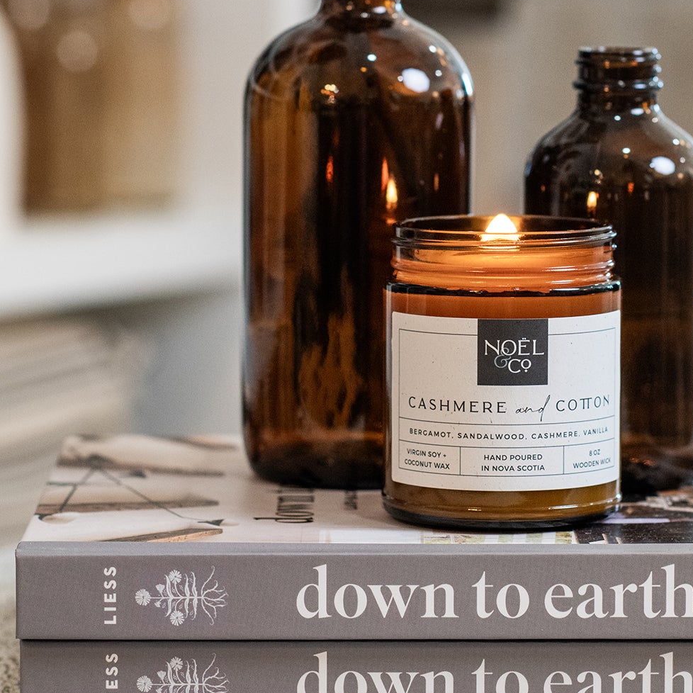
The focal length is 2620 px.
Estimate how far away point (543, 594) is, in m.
0.758
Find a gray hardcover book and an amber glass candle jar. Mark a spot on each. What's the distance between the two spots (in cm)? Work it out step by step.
Gray hardcover book: at (441, 583), depth ≈ 75.7 cm
Amber glass candle jar: at (501, 372), depth ≈ 76.5 cm
Difference in the image plane ≈ 6.3 cm
Depth difference = 76.5 − 75.7 = 0.8 cm
Straight-line distance = √(difference in the image plane² + depth difference²) = √(6.3² + 0.8²) = 6.4 cm
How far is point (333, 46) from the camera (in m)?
0.834
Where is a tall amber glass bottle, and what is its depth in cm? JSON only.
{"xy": [339, 212], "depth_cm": 82.5}
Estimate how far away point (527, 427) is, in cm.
76.3
